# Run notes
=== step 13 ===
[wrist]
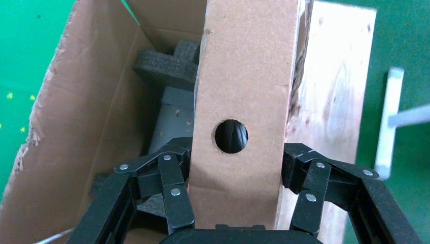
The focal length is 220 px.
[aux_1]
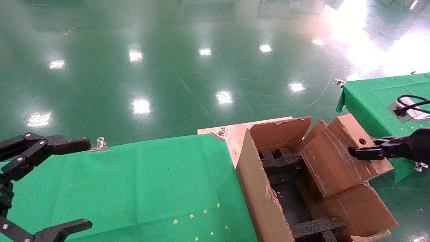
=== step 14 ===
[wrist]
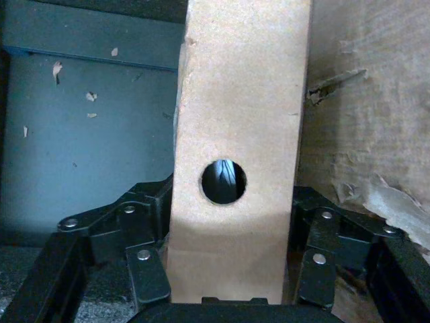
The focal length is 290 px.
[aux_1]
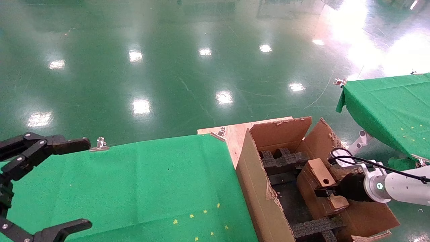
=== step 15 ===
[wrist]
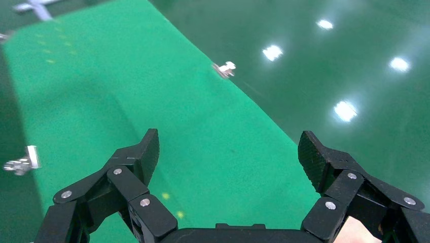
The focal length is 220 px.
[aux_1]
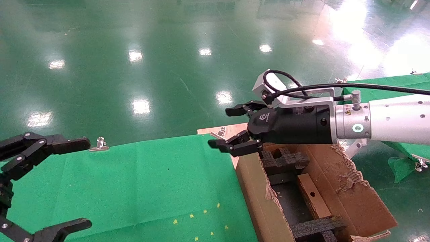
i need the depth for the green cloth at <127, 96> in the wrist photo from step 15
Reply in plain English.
Maybe 0.695 metres.
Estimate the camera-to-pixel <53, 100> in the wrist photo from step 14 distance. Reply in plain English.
It's roughly 0.232 metres from the lens.
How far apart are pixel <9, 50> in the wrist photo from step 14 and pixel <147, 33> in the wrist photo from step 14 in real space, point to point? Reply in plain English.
0.108 metres or so.
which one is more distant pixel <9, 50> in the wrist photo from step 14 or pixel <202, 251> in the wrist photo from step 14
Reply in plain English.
Pixel <9, 50> in the wrist photo from step 14.
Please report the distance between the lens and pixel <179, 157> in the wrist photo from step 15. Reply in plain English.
Depth: 0.571 metres.
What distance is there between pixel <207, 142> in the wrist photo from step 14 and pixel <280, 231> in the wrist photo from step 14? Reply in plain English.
Roughly 0.047 metres.
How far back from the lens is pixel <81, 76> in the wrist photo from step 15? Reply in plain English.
About 0.756 metres from the camera.
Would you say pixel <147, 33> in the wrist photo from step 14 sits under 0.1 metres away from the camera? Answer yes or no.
No.
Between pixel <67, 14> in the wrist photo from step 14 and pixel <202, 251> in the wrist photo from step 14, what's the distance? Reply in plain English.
Approximately 0.208 metres.
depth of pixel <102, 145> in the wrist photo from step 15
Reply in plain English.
It's 0.606 metres away.
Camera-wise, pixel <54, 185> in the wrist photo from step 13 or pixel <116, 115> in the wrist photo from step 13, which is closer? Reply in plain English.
Pixel <54, 185> in the wrist photo from step 13, it seems.
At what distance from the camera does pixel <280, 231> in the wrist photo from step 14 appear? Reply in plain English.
0.121 metres or so.
